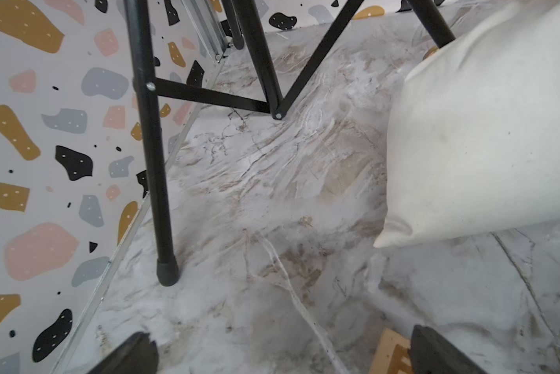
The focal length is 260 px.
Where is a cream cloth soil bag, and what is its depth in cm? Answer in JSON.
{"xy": [527, 128], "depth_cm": 12.8}
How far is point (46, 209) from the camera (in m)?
0.281
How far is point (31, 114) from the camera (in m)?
0.267
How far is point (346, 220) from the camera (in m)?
0.235
